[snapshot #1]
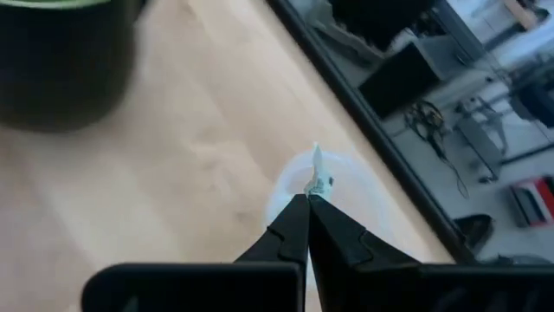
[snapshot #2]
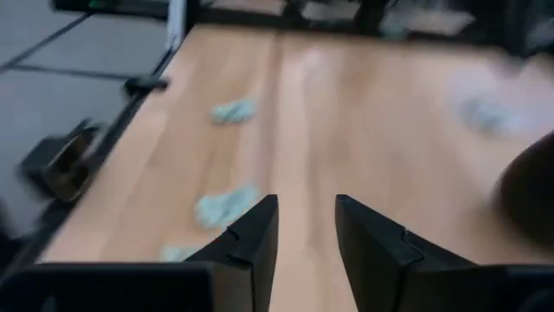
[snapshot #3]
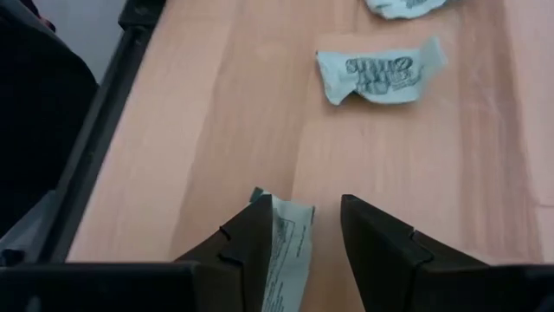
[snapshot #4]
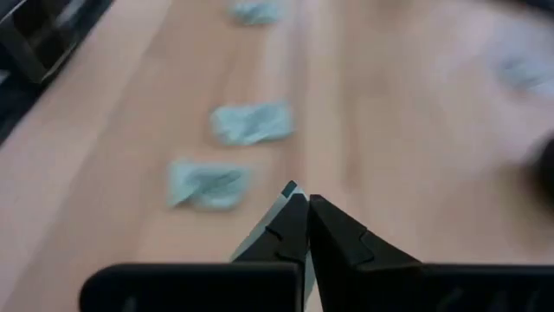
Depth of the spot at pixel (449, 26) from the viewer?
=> 41.0 centimetres
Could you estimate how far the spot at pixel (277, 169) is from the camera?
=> 20.7 centimetres
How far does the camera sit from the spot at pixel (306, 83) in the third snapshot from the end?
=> 44.6 centimetres
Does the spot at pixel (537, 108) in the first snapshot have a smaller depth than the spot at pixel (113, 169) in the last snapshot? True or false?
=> False
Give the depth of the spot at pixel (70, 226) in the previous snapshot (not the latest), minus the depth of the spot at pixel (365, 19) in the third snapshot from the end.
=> -44.4 centimetres
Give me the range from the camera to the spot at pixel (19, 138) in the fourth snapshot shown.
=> 16.9 centimetres
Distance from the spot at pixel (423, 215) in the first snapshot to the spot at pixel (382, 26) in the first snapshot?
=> 202.5 centimetres
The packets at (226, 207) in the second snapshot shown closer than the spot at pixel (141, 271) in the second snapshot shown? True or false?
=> False
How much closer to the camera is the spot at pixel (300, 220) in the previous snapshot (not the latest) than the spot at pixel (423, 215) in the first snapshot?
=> 23.0 centimetres
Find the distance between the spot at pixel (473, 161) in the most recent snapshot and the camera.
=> 26.8 centimetres
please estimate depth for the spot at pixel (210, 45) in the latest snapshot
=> 25.5 centimetres
